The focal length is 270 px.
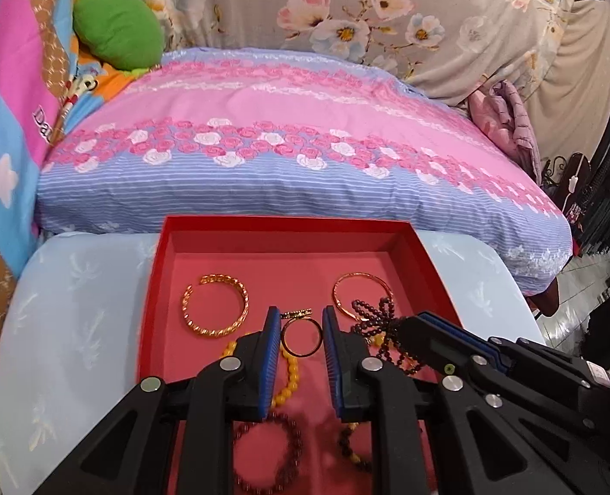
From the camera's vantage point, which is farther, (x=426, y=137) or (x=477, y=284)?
(x=426, y=137)

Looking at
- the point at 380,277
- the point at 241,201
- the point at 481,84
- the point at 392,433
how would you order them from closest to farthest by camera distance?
the point at 392,433, the point at 380,277, the point at 241,201, the point at 481,84

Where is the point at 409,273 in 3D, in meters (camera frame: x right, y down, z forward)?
(0.108, 0.027, 0.259)

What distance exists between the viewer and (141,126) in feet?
1.03

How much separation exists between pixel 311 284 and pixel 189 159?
202mm

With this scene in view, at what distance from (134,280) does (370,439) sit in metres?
0.24

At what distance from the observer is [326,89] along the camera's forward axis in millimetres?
596

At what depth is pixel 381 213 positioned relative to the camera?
33.8 centimetres

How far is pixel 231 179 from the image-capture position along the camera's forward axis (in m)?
0.28

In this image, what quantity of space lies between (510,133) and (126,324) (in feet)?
3.76

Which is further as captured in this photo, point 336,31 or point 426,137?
point 336,31

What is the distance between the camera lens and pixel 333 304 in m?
0.24

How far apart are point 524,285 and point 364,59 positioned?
953 millimetres

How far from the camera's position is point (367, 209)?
0.33m

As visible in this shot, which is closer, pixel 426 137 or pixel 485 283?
pixel 485 283

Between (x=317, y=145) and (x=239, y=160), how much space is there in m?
0.12

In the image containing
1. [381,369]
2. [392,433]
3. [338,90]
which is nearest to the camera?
[392,433]

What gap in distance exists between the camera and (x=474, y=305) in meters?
0.27

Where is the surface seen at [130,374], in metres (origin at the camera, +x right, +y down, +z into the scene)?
(-0.134, 0.099, 0.155)

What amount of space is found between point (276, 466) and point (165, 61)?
0.94m

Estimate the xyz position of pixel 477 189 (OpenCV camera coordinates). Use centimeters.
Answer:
(31.8, -10.6, 40.8)

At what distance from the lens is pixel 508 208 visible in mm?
409

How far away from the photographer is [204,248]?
238 millimetres
